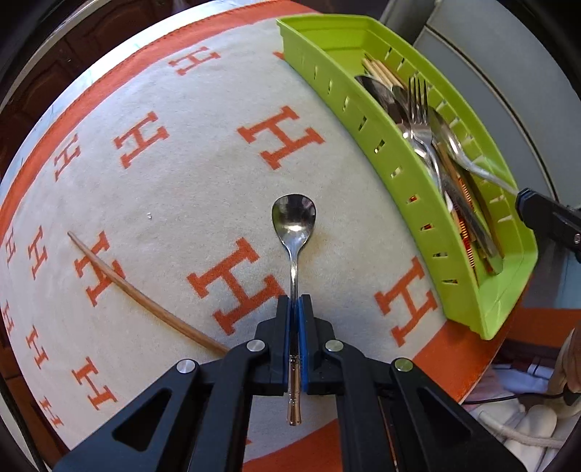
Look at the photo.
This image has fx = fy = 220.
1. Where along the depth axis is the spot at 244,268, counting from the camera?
Around 12.8 cm.
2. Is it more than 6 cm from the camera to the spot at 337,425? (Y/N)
Y.
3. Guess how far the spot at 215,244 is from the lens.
That's 12.8 cm.
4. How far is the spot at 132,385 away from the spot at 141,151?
Looks like 17.6 cm.
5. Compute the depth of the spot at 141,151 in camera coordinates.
Close to 13.2 cm.
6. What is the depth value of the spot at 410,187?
About 11.9 cm.
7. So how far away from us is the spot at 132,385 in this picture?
Roughly 10.9 cm from the viewpoint.
